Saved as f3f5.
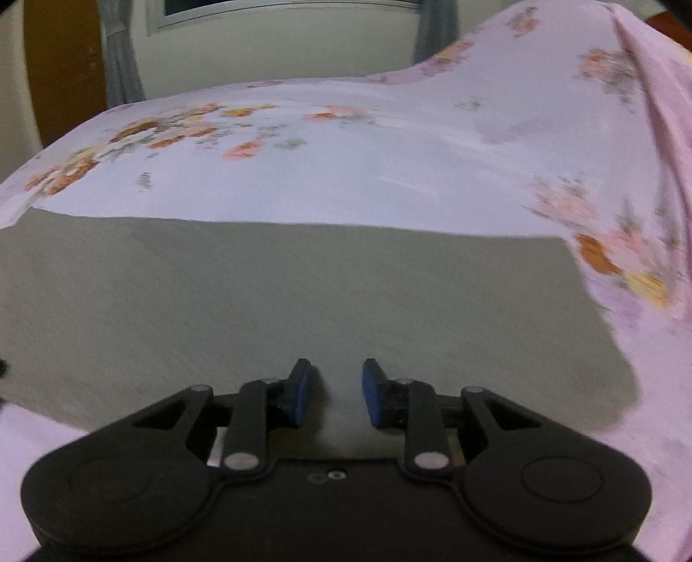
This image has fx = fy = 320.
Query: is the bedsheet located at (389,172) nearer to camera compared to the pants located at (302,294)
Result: No
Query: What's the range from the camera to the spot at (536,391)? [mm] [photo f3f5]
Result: About 146 mm
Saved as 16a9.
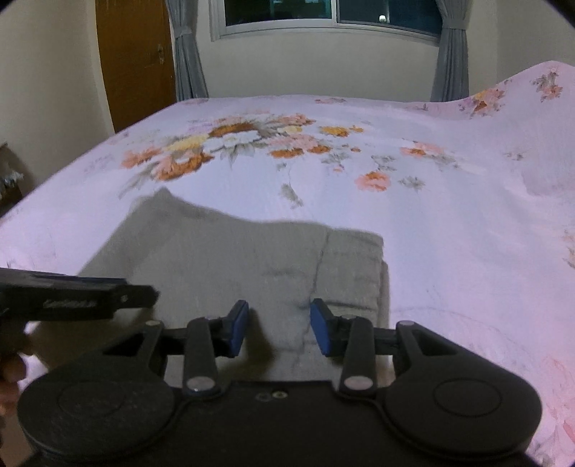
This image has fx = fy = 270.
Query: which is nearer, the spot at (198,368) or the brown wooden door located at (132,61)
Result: The spot at (198,368)
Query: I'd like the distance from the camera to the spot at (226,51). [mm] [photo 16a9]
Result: About 1558 mm
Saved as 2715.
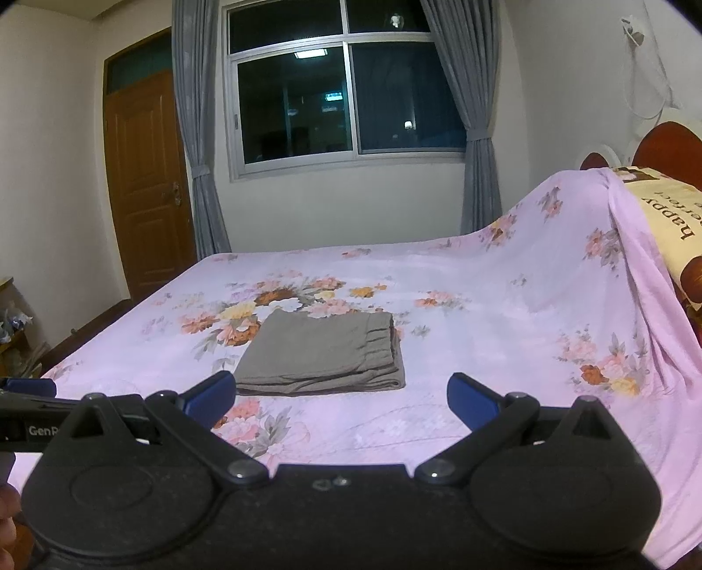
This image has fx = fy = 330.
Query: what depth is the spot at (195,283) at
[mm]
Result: About 1182 mm
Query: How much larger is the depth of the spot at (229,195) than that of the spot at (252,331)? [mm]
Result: About 1391 mm
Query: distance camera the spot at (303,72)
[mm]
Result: About 1882 mm
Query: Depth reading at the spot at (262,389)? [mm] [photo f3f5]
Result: About 94 mm
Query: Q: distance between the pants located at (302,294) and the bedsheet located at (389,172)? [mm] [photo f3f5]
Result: About 208 mm
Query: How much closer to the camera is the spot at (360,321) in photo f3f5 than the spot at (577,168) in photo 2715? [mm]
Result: 1080 mm
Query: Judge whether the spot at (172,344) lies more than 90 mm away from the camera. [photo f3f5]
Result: Yes
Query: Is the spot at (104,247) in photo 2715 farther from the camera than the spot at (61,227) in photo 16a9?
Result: Yes
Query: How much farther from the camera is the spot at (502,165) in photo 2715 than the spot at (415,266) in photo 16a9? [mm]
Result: 1676 mm
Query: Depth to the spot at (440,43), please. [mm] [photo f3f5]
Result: About 1324 mm
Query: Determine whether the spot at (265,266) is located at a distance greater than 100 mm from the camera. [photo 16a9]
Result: Yes
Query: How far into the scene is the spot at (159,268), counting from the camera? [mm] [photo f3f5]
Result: About 216 mm
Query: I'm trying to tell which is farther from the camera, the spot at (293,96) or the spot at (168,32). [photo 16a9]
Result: The spot at (168,32)
